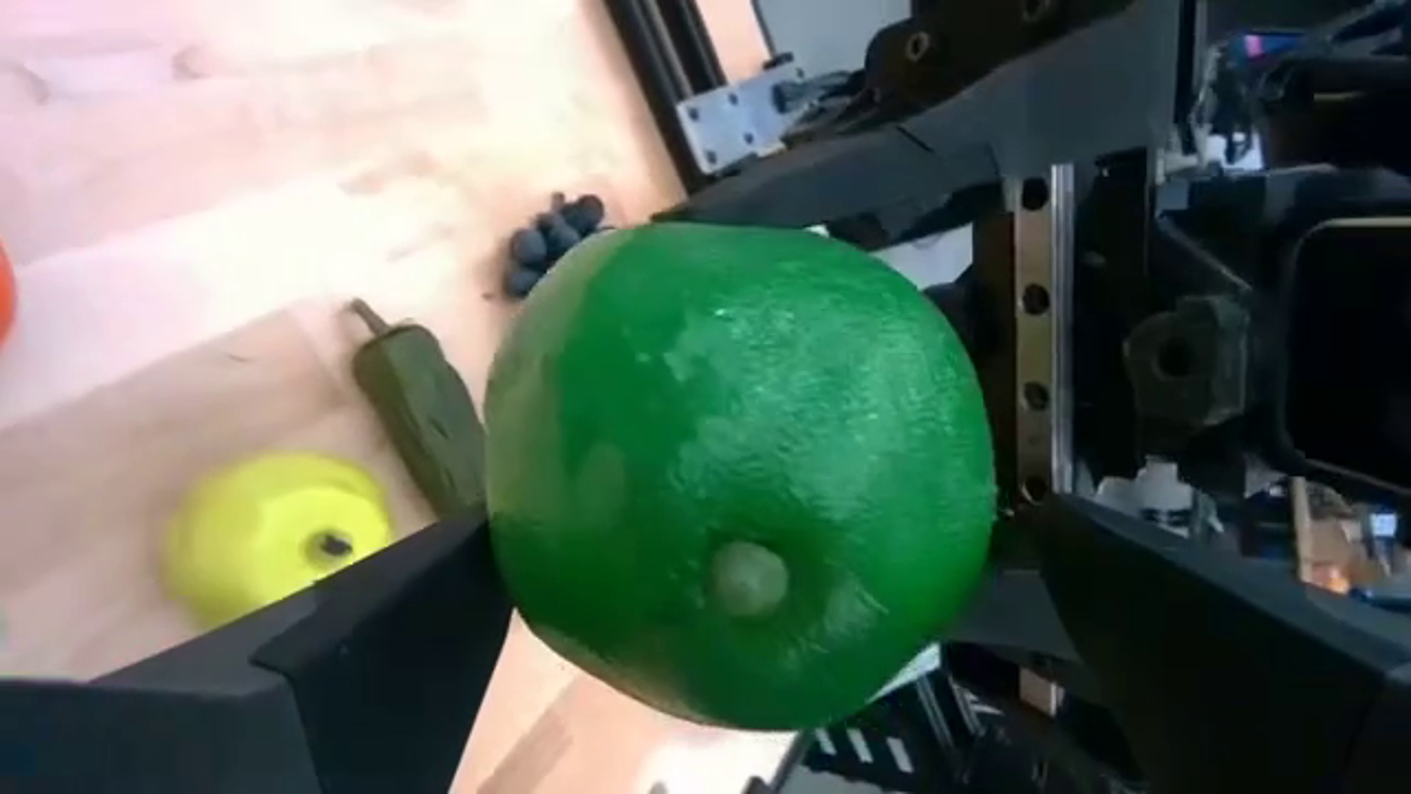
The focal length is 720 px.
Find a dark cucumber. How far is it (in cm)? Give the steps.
Position in the image: (404, 373)
Edge pixels: (384, 425), (462, 380)
Span in the image = √((462 − 384)² + (425 − 380)²) = 90 px
Actual span ≈ 3.9 cm
Depth = focal length × actual span ÷ span in the image = 720 × 3.9 ÷ 90 = 31.2 cm
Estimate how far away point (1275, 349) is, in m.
0.126
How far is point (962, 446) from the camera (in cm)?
8.5
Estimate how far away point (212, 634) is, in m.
0.065
